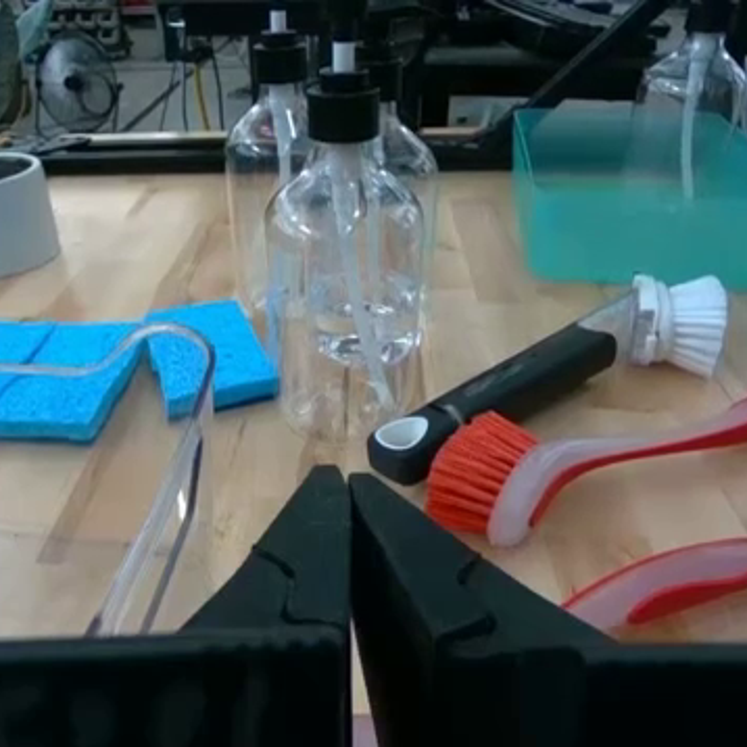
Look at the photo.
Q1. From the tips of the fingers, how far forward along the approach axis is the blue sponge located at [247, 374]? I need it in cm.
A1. Still 27.7 cm.

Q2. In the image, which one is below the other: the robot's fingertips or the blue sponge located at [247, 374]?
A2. In the image, the robot's fingertips are below the blue sponge located at [247, 374].

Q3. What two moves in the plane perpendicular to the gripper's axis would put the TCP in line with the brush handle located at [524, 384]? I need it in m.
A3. The alignment correction needed for the brush handle located at [524, 384] in gripper coordinates is 0.117 m to the right and 0.073 m down.

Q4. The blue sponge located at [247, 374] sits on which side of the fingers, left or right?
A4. Left.

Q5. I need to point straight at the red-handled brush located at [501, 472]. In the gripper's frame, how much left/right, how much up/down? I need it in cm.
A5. The sideways and vertical offset from the gripper's axis to the red-handled brush located at [501, 472] is 8.7 cm to the right and 9.2 cm down.

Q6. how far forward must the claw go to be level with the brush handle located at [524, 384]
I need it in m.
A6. The brush handle located at [524, 384] is 0.253 m ahead.

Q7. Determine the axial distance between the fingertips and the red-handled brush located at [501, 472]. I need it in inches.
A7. Still 7.3 in.

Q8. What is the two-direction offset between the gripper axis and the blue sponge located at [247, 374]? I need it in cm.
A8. Aligning the claw with the blue sponge located at [247, 374] in gripper coordinates takes 3.7 cm to the left and 7.5 cm down.

